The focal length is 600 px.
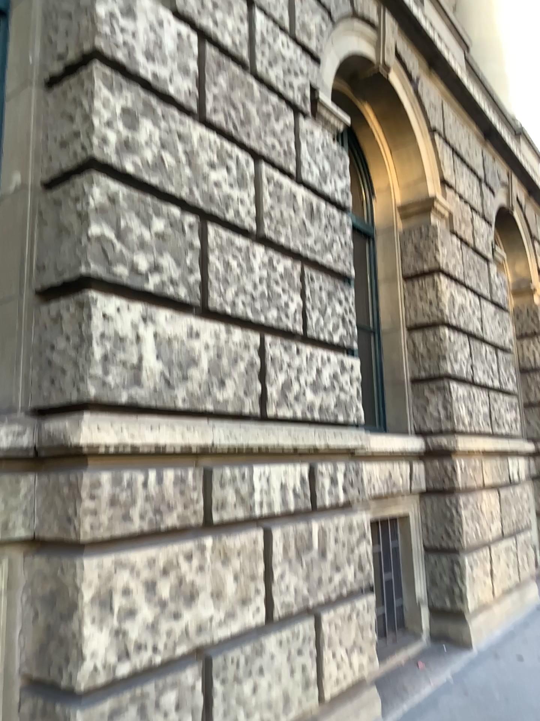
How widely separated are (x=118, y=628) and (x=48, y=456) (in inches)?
28.0

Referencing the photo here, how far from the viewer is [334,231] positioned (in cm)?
414

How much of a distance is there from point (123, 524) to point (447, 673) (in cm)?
327

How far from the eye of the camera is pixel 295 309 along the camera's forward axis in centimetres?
359

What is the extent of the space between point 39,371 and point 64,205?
71 cm

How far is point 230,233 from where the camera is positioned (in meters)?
3.15

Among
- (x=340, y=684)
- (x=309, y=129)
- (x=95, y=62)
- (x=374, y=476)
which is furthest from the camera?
(x=374, y=476)

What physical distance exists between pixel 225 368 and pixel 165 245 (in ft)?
2.18

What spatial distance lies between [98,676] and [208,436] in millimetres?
1047

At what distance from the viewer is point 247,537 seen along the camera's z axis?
9.69 feet

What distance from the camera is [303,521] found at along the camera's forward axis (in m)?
3.37

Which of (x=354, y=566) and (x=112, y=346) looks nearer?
(x=112, y=346)

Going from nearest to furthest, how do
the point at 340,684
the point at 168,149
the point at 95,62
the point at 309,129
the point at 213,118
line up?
the point at 95,62
the point at 168,149
the point at 213,118
the point at 340,684
the point at 309,129

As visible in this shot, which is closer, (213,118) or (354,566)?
(213,118)

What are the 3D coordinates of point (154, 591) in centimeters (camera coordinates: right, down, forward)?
(-46, 97, 242)

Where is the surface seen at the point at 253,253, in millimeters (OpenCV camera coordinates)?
(-87, -549, 3303)

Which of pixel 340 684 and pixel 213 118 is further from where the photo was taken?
pixel 340 684

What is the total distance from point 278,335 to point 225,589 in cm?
137

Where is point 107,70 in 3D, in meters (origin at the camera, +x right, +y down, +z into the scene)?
(-0.71, -1.24, 2.62)

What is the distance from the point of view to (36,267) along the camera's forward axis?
2539mm

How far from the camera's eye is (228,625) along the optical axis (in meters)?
2.77

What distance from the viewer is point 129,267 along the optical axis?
2.55 meters

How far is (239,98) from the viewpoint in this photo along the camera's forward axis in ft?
11.2
